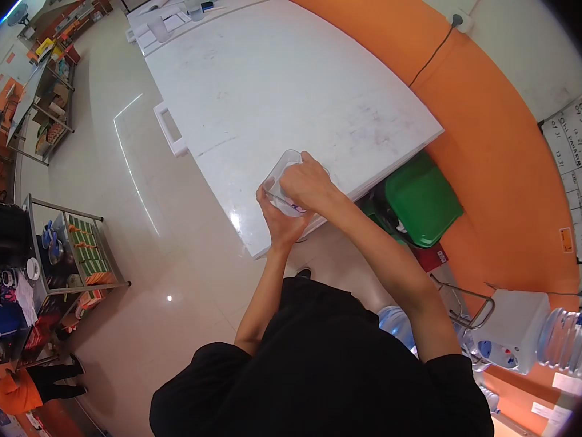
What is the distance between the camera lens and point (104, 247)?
1.33 m

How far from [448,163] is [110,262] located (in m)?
2.31

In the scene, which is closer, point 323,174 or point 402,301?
point 402,301

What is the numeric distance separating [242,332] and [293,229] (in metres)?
0.24

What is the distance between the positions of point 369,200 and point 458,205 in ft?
1.67

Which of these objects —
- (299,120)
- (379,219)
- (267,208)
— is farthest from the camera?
(379,219)

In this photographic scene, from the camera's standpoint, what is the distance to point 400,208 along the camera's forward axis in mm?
945

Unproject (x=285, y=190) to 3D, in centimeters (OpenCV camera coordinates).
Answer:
(-1.0, -4.9, 39.5)

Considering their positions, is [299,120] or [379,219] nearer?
[299,120]

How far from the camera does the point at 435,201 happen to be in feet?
3.15

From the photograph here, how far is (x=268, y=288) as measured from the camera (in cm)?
44.8

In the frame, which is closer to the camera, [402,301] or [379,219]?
[402,301]

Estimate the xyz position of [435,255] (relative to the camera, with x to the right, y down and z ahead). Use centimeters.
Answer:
(100.2, 24.2, 130.9)

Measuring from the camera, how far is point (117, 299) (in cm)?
130.1

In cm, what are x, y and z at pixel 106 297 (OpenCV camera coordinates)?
(-145.2, 60.8, 124.3)

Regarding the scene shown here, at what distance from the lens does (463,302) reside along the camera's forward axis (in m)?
1.25

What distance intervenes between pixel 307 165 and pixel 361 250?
0.17 m

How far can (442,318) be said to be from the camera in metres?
0.24

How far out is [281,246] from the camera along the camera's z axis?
0.47 metres

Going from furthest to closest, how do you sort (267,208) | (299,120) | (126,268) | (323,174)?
(126,268) > (299,120) > (267,208) > (323,174)

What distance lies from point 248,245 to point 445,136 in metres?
0.90

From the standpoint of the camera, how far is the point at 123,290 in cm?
135.0

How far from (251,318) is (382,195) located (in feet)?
2.66
